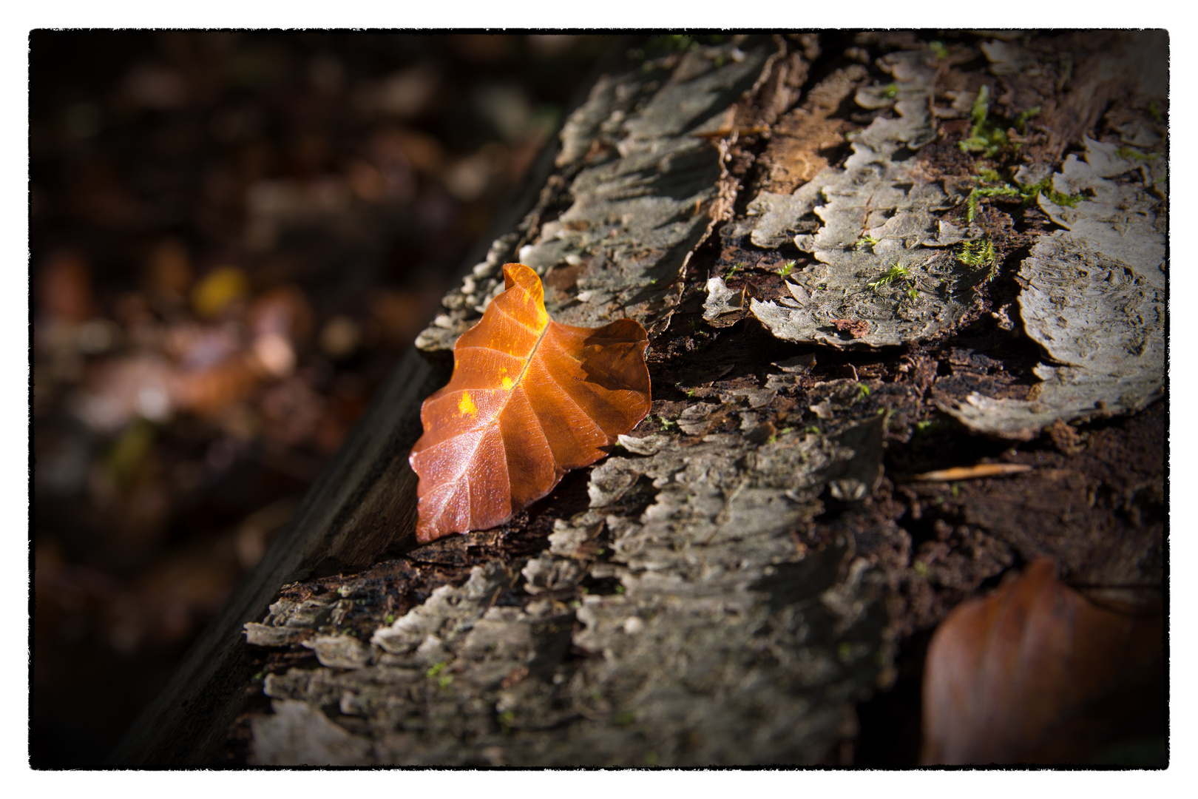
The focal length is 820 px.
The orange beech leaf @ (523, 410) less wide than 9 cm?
yep

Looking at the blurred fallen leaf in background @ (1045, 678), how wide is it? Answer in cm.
4.8 cm

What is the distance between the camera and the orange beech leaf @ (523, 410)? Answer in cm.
20.6 cm

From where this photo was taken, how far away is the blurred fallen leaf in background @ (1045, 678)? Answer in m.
0.167 m

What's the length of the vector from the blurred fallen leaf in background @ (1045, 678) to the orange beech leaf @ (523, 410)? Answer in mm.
129 mm

